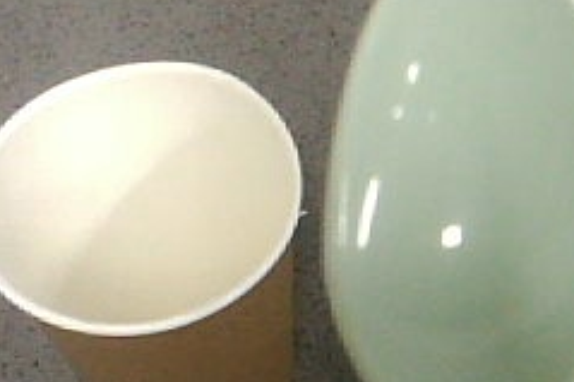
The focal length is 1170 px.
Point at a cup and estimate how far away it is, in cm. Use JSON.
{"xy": [135, 200], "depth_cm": 36.8}
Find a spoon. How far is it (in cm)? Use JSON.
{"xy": [481, 203], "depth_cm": 12.6}
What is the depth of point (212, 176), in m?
0.358
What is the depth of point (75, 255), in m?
0.360
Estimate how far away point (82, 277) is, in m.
0.364
